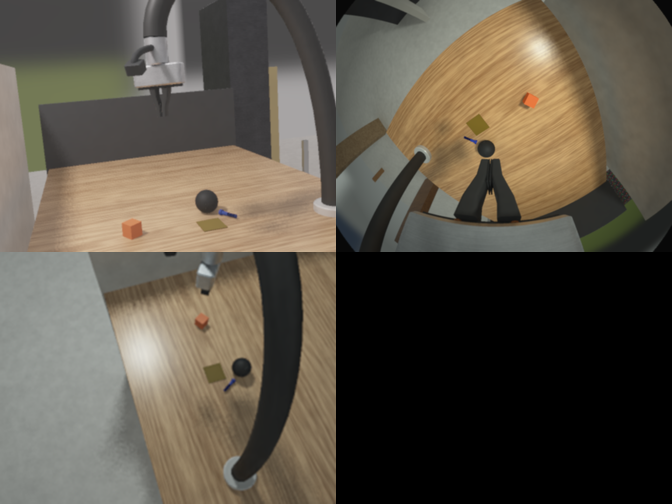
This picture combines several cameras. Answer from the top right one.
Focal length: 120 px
Project the fingertip-to-ball vector onto the approach axis: how long is it? Roughly is fine. Reply in plain English. Answer: I'd say 220 mm.
What's the left-right and up-down distance between where the gripper is pointing and the cube @ [530, 100]? Roughly is fine. Reply in plain English. Answer: Move 98 mm to the right and 11 mm up.
Project the fingertip-to-bolt vector onto the approach axis: how long is it? Roughly is fine. Reply in plain English. Answer: Still 266 mm.
What's the lateral misalignment of the tile @ [477, 124] relative to the jaws? Roughly is fine. Reply in plain English. Answer: About 64 mm to the left.
For alignment with the bolt, would you move the gripper left or right? Reply in plain English. Answer: Hmm, left.
Which way should the end effector shift to line up with the ball, left or right? Reply in plain English. Answer: Left, I think.
